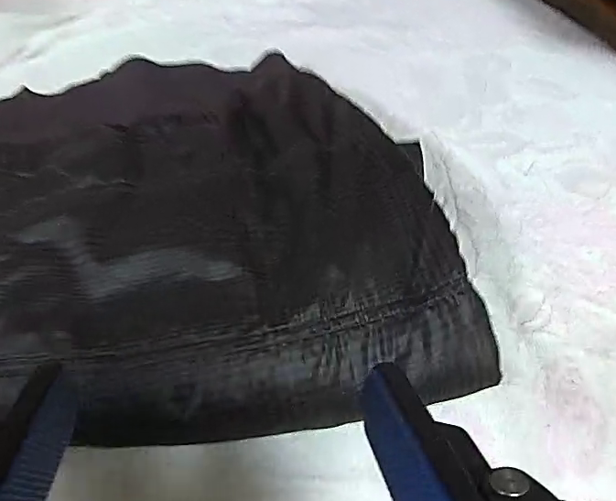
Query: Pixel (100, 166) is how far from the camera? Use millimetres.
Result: 313 millimetres or so.
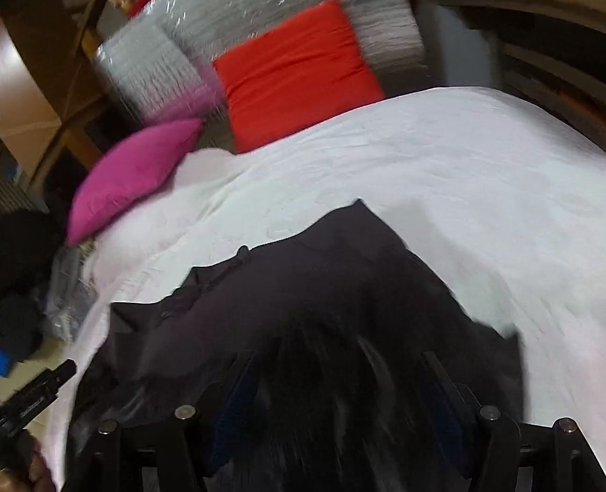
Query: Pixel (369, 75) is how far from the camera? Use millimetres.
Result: 603 millimetres or so.
